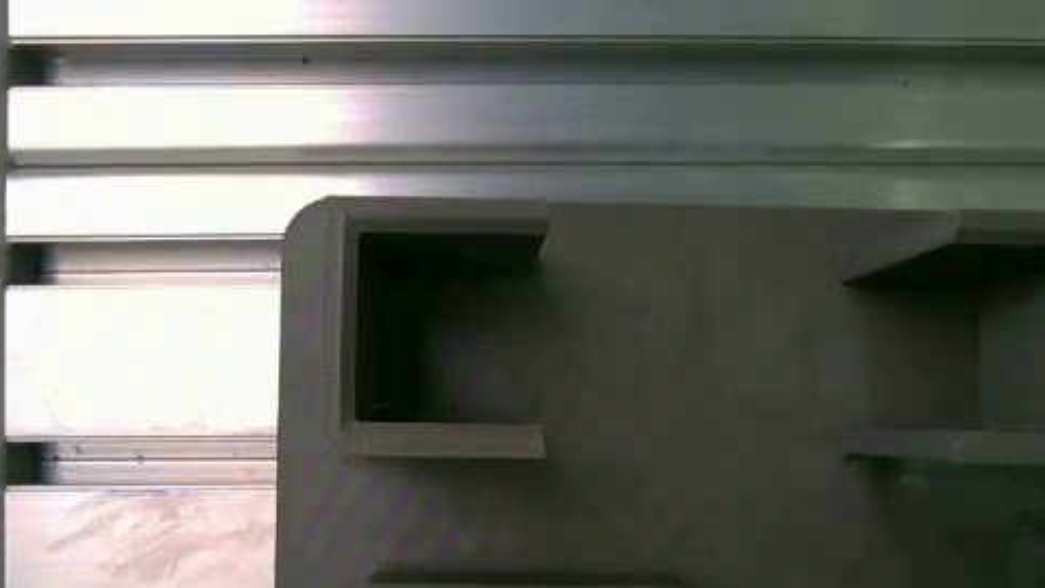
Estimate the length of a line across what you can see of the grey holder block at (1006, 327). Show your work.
Physical span ~ 3.7 cm
Edge pixels: (1006, 214), (1006, 462)
Apparent span = 462 - 214 = 248 px
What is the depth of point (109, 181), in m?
0.172
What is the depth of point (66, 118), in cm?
17.2
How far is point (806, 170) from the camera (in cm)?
17.3
